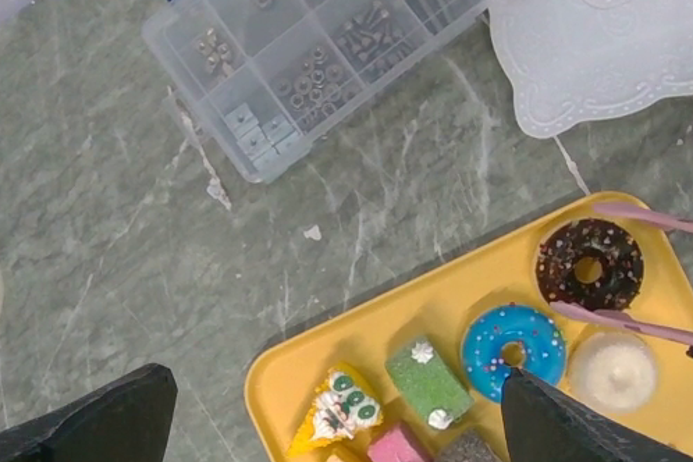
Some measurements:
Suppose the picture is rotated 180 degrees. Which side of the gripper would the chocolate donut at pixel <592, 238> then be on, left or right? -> left
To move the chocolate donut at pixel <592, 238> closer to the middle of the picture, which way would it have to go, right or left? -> left
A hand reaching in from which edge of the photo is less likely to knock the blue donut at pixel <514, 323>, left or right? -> left
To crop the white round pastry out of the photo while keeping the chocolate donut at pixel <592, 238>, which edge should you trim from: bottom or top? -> bottom
